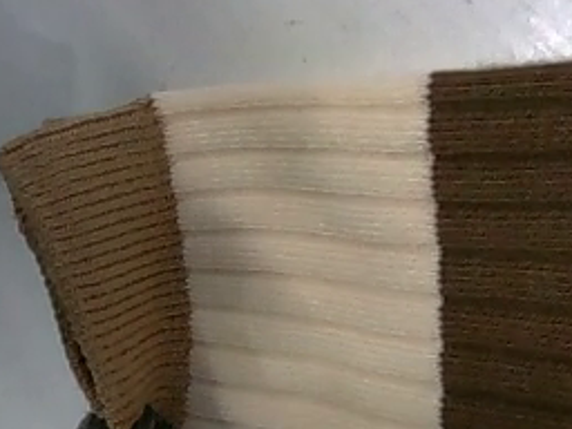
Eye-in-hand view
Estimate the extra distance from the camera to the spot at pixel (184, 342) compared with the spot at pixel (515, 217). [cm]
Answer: The spot at pixel (184, 342) is farther from the camera than the spot at pixel (515, 217) by 2.9 cm.
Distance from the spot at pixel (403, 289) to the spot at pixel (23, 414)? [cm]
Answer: A straight line from the spot at pixel (23, 414) to the spot at pixel (403, 289) would be 11.6 cm long.
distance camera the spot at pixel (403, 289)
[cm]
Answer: In this image, the depth of the spot at pixel (403, 289) is roughly 12.3 cm.
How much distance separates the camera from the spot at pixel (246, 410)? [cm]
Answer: As far as I can tell, the spot at pixel (246, 410) is 14.0 cm from the camera.
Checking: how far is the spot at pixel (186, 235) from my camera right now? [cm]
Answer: Seen from the camera, the spot at pixel (186, 235) lies at a depth of 14.2 cm.
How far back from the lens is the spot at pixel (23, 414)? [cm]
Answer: The spot at pixel (23, 414) lies at roughly 20.1 cm from the camera.
